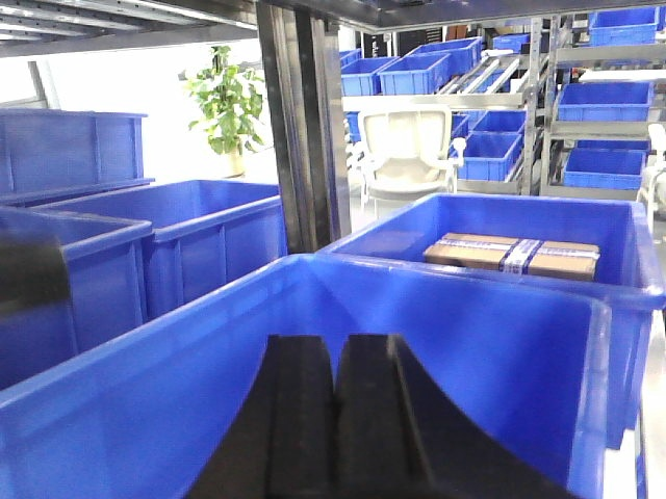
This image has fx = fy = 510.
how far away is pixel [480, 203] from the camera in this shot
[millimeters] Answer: Its depth is about 919 mm.
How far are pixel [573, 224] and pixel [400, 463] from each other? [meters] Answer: Straight line: 0.866 m.
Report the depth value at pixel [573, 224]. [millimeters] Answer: Looks like 853 mm.
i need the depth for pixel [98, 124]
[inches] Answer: 44.8 in.
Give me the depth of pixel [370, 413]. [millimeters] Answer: About 90 mm.
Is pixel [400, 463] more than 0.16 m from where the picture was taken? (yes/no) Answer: no
